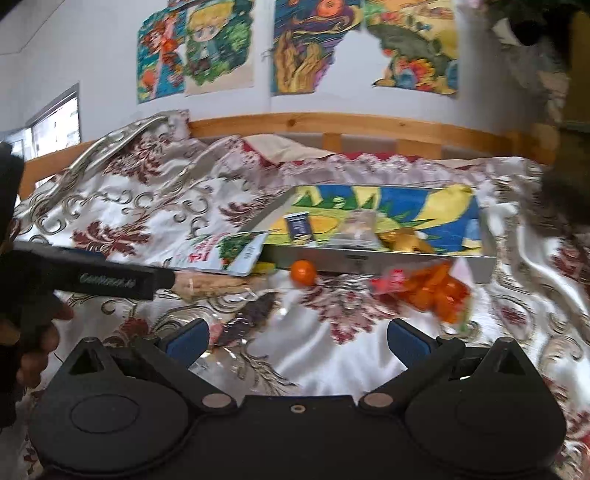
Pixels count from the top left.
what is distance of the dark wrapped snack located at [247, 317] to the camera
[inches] 10.3 inches
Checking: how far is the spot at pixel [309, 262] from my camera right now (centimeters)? 33.5 centimeters
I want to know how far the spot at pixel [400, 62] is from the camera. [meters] 0.570 meters
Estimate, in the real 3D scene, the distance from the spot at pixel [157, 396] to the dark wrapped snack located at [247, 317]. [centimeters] 21.4 centimeters
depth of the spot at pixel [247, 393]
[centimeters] 19.7 centimeters
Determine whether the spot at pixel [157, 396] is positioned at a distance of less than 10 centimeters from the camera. yes
